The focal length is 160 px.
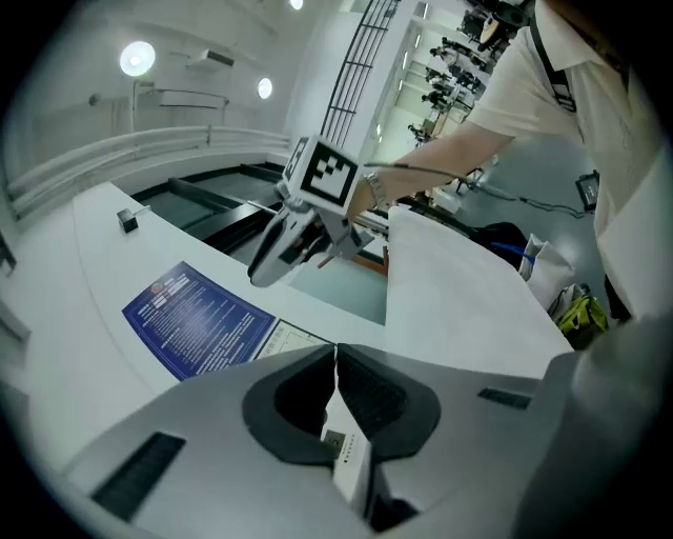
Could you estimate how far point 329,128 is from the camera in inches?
155.77

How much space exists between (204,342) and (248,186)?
2937mm

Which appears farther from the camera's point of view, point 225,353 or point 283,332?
point 283,332

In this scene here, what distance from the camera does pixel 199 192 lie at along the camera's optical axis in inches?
63.16

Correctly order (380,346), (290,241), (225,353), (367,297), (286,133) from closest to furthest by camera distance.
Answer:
1. (290,241)
2. (225,353)
3. (380,346)
4. (367,297)
5. (286,133)

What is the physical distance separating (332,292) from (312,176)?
1.05m

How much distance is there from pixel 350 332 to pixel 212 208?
85.02 inches

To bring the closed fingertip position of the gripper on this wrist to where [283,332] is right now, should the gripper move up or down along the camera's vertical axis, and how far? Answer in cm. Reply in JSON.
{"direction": "down", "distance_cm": 14.5}

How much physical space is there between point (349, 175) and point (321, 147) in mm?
42

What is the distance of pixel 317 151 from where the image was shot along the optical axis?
0.449ft

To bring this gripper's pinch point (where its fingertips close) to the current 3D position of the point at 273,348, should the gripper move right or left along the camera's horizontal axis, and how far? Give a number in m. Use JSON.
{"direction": "left", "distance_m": 0.178}

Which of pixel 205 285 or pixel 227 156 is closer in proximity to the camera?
pixel 205 285

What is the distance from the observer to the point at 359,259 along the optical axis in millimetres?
633

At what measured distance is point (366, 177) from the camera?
0.687 ft

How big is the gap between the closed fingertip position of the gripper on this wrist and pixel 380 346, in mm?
478

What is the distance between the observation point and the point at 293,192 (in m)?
0.14

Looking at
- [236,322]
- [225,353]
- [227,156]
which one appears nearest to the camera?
[225,353]

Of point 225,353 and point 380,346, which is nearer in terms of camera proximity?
point 225,353

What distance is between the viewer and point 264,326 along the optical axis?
436mm

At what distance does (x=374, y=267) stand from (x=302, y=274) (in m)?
0.70

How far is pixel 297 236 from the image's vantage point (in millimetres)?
183

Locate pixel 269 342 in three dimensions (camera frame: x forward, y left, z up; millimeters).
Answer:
(407, 185, -218)

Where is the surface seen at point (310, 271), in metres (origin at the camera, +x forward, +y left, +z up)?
(1.256, 0.195, -0.042)

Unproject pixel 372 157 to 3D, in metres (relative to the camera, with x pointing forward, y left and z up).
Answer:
(4.860, -1.310, 3.791)

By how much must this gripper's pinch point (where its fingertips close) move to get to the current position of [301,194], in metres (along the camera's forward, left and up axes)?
(0.038, 0.042, 0.124)

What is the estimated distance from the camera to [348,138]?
400.5cm

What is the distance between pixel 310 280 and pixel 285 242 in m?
1.01
